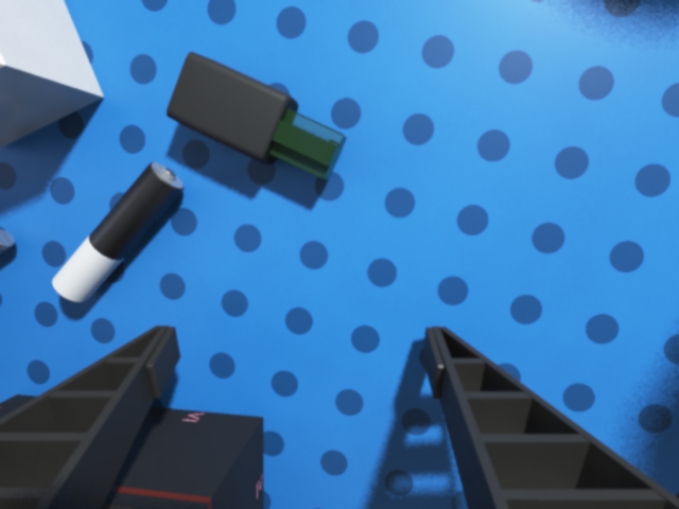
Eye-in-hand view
From this vantage point, how far off is the plug located at 250,117?
Answer:
107 mm
How far away does the spot at 506,62 sit from the point where this was shot?
Answer:
108 mm
How far off is the battery located at 118,232 from whoever took this picture?
Answer:
118 mm
Q: distance between the spot at 166,288 and the battery located at 118,232?
Answer:
21 mm
need distance the spot at 371,135 to the plug located at 250,117
Answer:
30 mm
I'd like the distance from the camera to the spot at 371,135.
Answer:
115 mm
